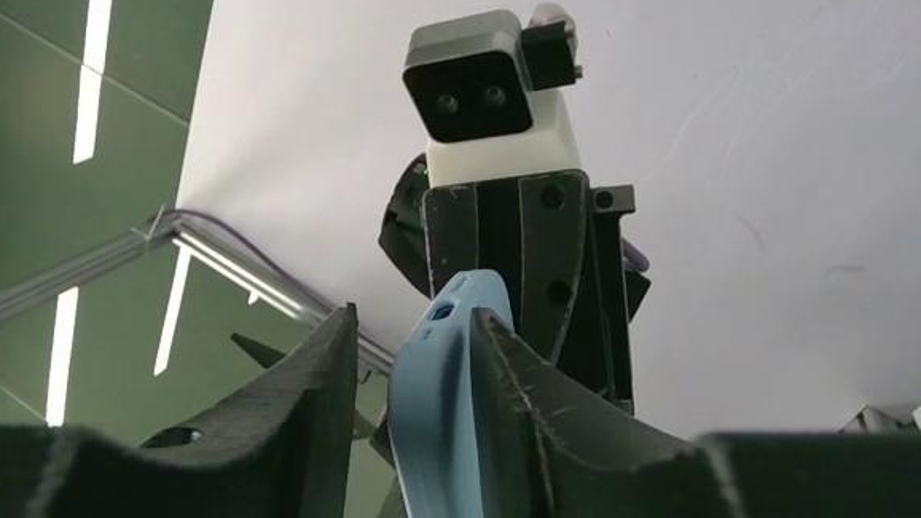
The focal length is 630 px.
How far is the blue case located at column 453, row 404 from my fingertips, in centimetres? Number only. 2.2
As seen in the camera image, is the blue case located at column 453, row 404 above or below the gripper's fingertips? below
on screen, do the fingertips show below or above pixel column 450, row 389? above
